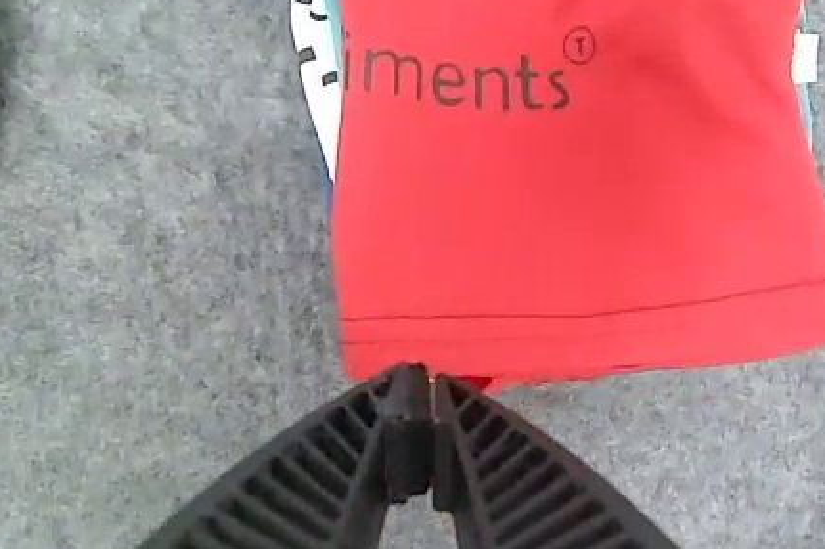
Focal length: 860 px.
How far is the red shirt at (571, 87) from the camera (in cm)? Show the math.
True span ≈ 12.8 cm
Edges: (345, 87), (793, 87)
Span in the image = 793 - 345 = 448 px
Depth = focal length * true span / span in the image = 860 * 12.8 / 448 = 24.6 cm
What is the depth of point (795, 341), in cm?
25.0
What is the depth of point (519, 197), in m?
0.24
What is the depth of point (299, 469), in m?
0.11
